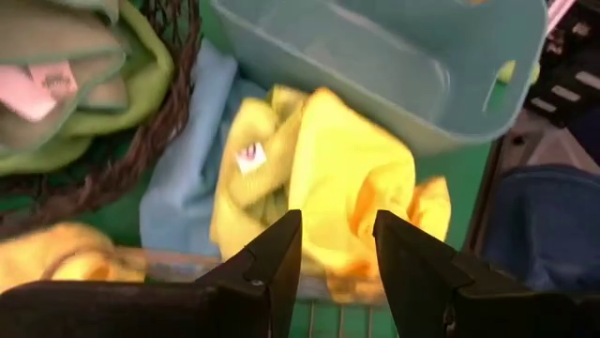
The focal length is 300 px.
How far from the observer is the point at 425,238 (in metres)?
0.080

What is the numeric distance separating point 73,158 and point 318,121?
0.757 feet

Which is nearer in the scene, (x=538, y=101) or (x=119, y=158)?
(x=119, y=158)

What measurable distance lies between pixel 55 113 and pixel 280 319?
254 millimetres

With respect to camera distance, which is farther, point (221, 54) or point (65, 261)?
point (221, 54)

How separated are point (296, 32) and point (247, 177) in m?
0.225

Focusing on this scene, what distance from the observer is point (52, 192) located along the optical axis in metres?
0.283

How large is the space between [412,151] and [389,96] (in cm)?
10.1

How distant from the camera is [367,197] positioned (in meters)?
0.259

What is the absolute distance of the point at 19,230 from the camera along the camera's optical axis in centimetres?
24.9

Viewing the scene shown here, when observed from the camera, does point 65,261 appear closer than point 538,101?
Yes

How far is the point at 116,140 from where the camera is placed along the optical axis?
303 mm

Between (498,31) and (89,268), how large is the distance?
0.401 metres

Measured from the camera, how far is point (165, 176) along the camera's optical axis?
0.239 m

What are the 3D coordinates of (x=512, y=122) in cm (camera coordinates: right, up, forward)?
(15.8, 3.7, 22.7)

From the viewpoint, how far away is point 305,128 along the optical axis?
0.744 ft

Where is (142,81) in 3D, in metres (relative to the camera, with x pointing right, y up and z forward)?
(-0.146, 0.083, 0.276)

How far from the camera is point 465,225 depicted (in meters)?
0.329

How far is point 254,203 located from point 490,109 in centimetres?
21.8

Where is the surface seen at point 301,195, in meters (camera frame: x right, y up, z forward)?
(-0.001, -0.017, 0.216)

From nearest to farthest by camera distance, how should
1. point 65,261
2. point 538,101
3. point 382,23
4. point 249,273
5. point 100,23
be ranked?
point 249,273, point 65,261, point 100,23, point 382,23, point 538,101

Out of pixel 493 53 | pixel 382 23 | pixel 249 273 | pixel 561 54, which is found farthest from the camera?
pixel 561 54

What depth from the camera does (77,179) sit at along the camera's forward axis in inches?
11.46
